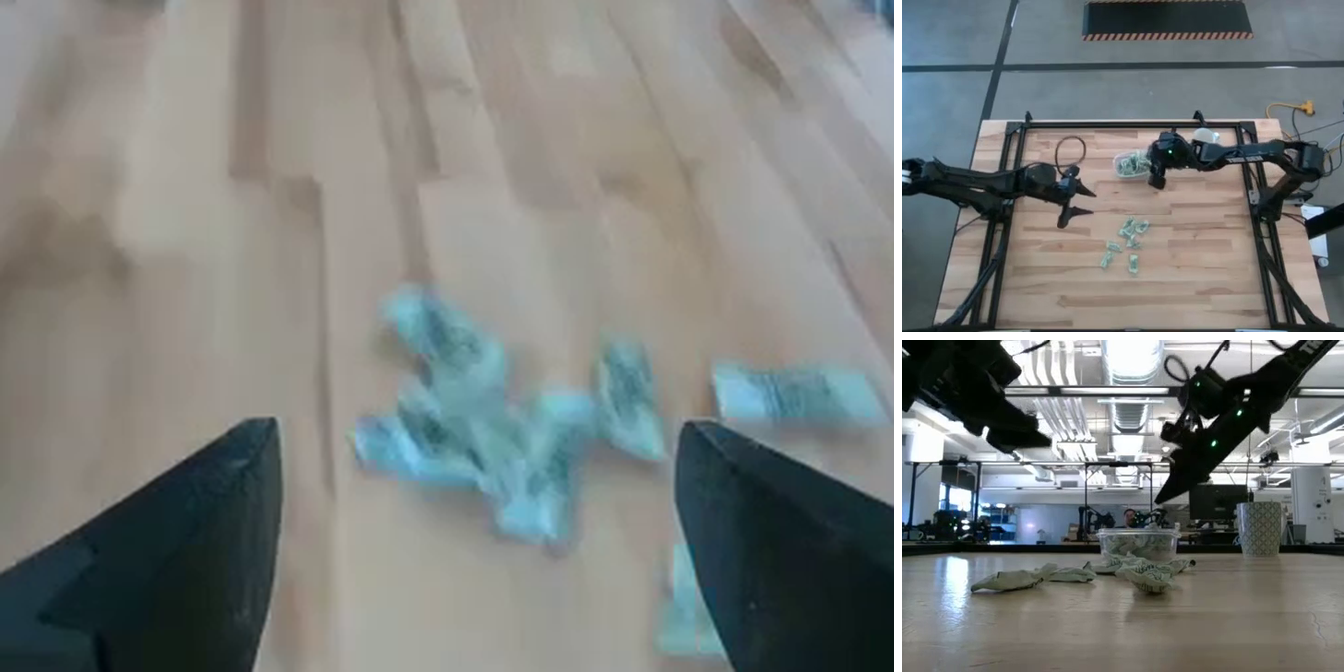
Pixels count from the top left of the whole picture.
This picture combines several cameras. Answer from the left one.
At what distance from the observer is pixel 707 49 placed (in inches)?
19.80

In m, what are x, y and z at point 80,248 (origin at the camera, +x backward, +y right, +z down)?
(-0.341, -0.149, -0.036)

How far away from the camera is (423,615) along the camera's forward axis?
0.255 m

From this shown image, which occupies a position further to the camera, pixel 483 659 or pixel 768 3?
pixel 768 3

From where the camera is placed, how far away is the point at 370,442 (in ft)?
0.936

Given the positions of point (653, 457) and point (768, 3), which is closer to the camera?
point (653, 457)

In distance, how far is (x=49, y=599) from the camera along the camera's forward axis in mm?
61

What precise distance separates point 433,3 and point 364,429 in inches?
12.41

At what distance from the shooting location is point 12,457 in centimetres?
27.4

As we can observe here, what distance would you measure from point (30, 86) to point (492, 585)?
0.331 meters

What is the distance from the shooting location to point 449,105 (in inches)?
17.18

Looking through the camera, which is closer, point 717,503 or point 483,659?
point 717,503

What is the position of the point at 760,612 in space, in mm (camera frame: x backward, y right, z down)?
(-89, 31, 28)

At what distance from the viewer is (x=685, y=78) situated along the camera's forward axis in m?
0.477

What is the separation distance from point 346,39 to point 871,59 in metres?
0.311

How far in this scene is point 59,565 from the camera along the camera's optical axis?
0.219 feet

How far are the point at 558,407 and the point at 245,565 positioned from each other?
0.220 meters
